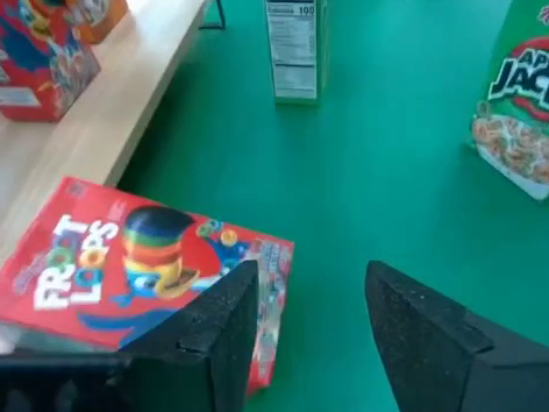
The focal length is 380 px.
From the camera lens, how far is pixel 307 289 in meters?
0.221

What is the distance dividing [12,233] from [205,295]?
0.190 metres

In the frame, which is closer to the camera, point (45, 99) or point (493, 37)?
point (45, 99)

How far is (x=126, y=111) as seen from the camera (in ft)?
0.905

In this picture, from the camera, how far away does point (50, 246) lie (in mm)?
165

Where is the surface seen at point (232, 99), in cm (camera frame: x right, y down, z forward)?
(-3.8, -9.6, 34.3)

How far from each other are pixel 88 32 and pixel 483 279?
0.362 m

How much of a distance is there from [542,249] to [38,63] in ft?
1.124

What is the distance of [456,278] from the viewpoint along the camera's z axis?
0.216m

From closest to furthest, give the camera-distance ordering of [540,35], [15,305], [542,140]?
1. [15,305]
2. [540,35]
3. [542,140]

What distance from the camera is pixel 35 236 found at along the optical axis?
16.5 centimetres

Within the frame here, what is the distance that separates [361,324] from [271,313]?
59 millimetres

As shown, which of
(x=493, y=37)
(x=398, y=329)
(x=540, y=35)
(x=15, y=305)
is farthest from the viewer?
(x=493, y=37)

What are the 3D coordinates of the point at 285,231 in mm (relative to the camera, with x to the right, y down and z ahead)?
(7, 16, 248)

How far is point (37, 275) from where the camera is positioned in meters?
0.156

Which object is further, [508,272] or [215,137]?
[215,137]

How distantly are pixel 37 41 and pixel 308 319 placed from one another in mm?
247

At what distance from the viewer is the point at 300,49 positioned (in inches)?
11.27

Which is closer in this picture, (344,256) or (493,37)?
(344,256)

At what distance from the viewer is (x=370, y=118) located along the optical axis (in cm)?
31.0

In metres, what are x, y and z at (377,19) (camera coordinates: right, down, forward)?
(0.112, -0.202, 0.407)

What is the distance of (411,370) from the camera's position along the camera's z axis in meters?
0.077

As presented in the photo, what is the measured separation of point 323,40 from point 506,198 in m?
0.177
